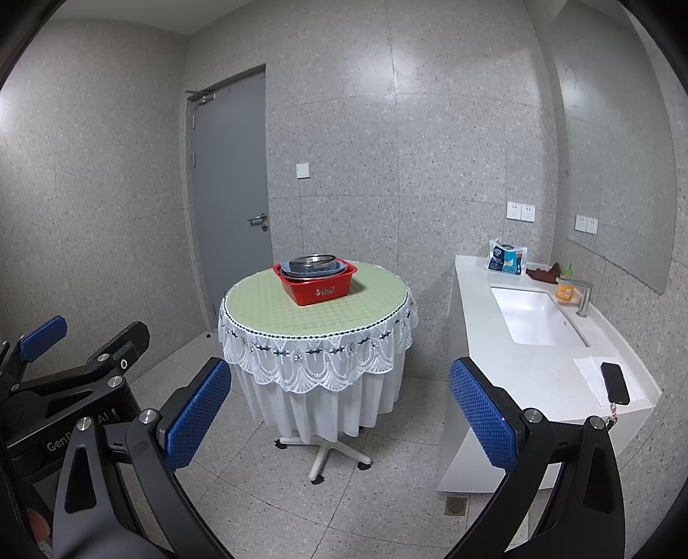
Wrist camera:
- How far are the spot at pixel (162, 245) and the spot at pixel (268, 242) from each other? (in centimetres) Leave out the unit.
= 95.0
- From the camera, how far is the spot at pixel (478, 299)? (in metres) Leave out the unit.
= 0.883
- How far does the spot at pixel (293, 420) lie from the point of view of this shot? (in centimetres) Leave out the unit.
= 69.9
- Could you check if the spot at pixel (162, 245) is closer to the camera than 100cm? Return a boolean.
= False
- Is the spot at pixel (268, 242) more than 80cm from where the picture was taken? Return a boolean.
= True
